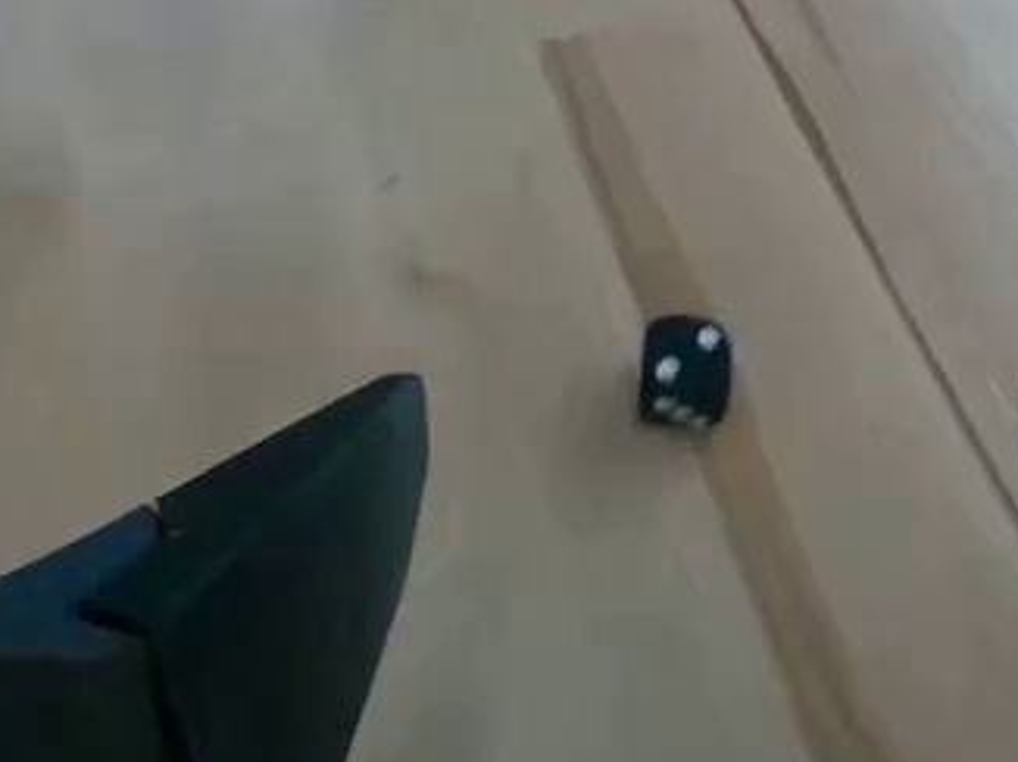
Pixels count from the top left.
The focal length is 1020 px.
Prompt: How much jaw opening does the small black die located at <685, 348> require, in mm?
Response: 13 millimetres

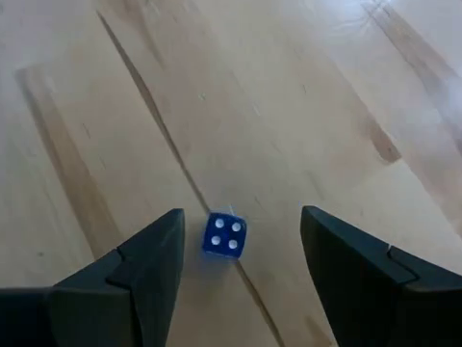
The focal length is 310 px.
Prompt: How much jaw opening does the much smaller blue die require, in mm?
Response: 14 millimetres

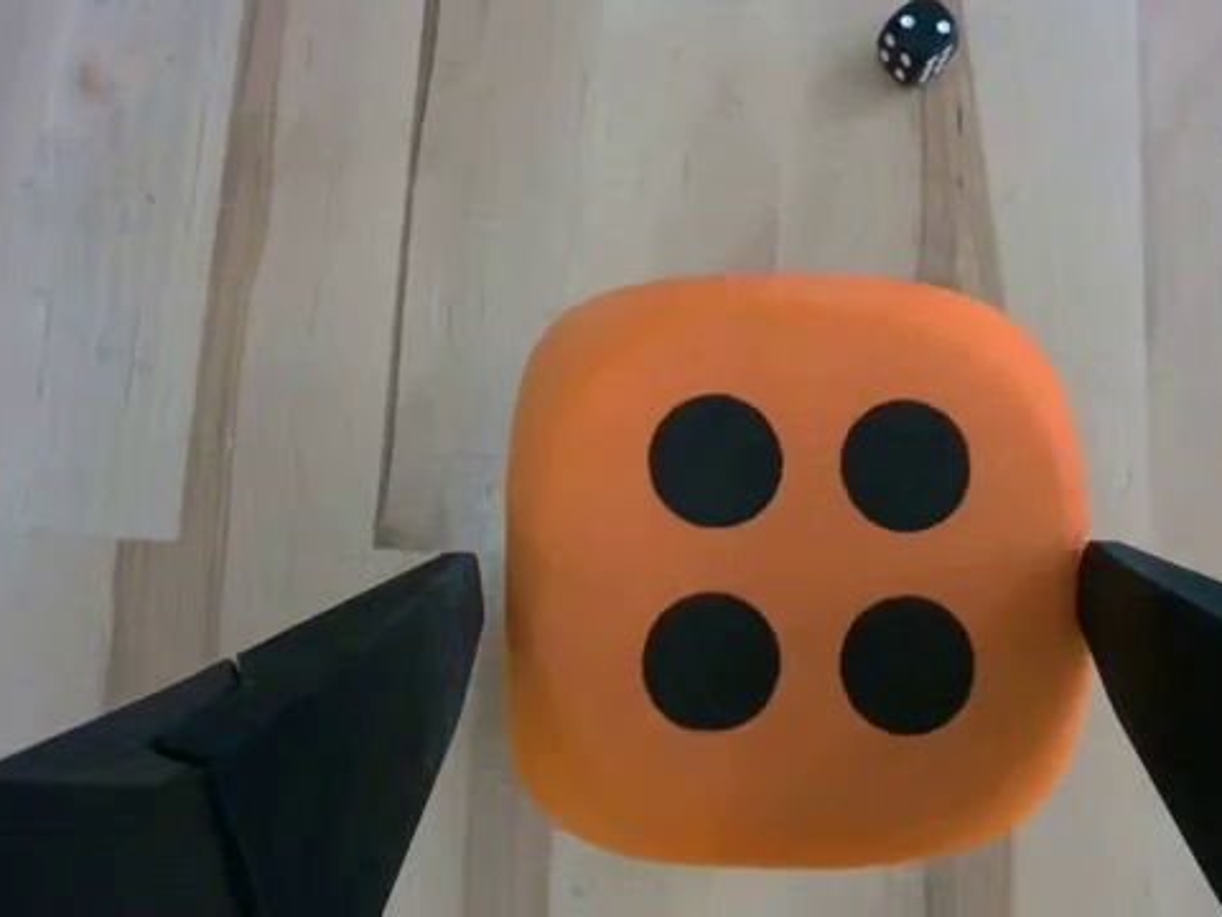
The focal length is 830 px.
Prompt: How much jaw opening does the orange-red die located at <795, 538> require, in mm?
Response: 73 millimetres

